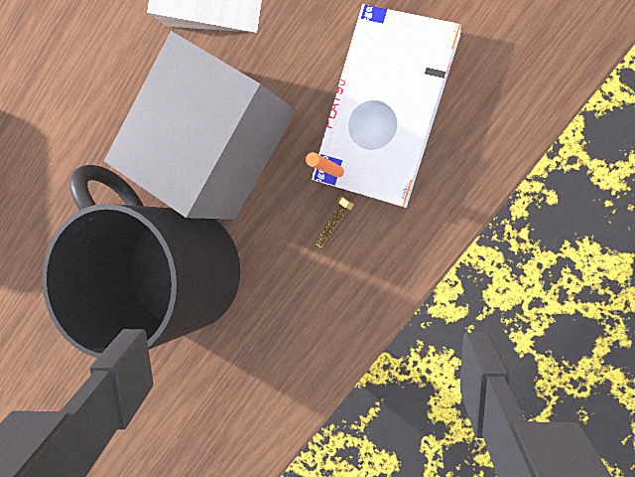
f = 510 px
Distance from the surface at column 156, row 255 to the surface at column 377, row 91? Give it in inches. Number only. 8
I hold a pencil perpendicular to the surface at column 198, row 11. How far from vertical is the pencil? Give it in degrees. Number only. 20
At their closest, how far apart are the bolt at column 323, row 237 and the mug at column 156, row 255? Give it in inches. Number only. 2
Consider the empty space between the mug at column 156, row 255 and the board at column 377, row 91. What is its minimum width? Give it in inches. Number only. 3
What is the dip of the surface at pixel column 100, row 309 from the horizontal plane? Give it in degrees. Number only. 90
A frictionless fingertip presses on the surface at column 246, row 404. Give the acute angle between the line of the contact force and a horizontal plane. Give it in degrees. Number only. 90
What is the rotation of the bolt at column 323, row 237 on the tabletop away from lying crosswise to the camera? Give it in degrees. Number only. 57
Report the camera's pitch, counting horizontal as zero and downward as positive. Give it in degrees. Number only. 75
